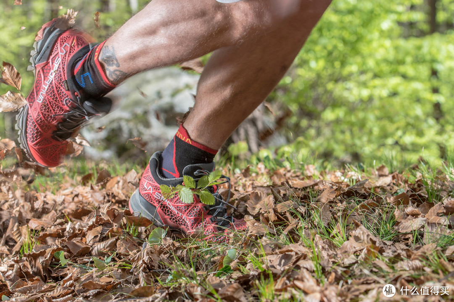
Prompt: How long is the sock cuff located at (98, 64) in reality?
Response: I make the sock cuff located at (98, 64) about 8.0 centimeters.

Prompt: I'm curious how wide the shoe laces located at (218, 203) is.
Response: My estimate is 5.2 centimeters.

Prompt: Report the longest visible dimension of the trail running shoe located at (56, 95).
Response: Roughly 27.9 centimeters.

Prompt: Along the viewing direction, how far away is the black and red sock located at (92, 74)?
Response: The black and red sock located at (92, 74) sits about 84.4 centimeters away.

